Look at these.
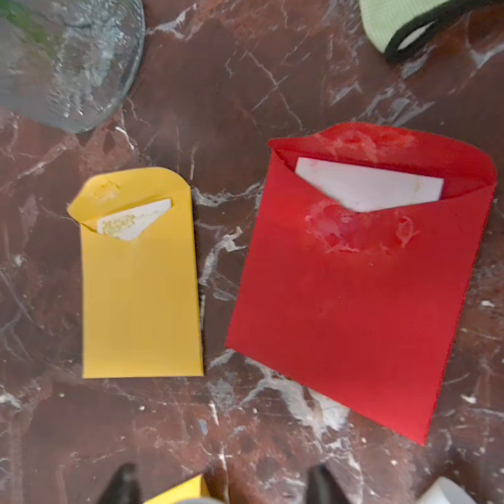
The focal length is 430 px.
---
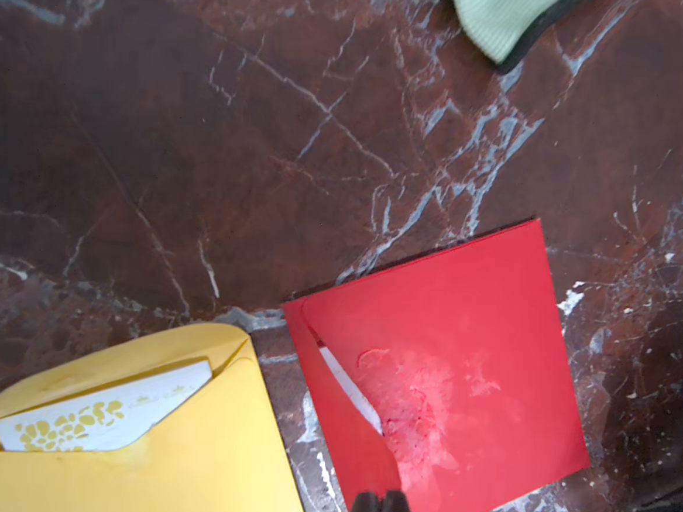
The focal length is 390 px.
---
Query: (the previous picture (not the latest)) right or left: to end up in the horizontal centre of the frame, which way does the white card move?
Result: left
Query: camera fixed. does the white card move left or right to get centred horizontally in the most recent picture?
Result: right
